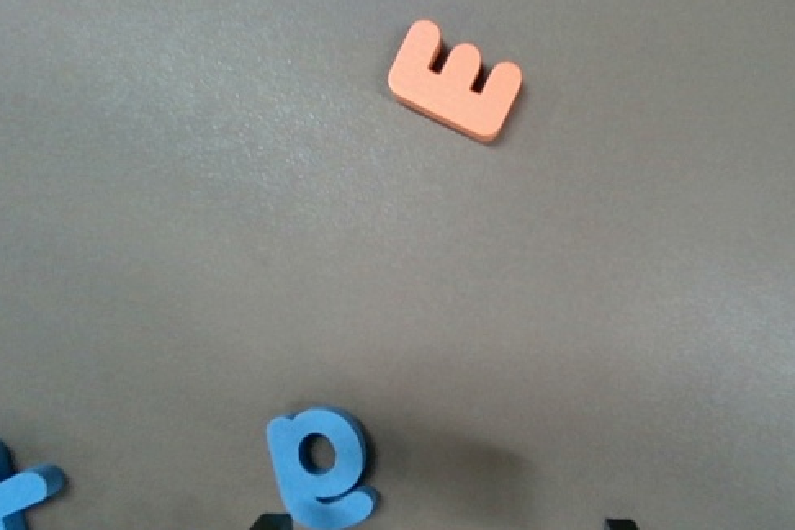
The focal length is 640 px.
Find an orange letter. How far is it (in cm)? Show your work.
Position in the image: (457, 79)
Edge pixels: (398, 53), (510, 109)
Size in pixels = sqrt((510 - 398)**2 + (109 - 53)**2) = 125 px
Real size ~ 3.2 cm
Depth = focal length * real size / size in pixels = 640 * 3.2 / 125 = 16.4 cm
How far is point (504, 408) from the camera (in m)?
0.177
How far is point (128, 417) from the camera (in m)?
0.172
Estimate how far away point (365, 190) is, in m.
0.171
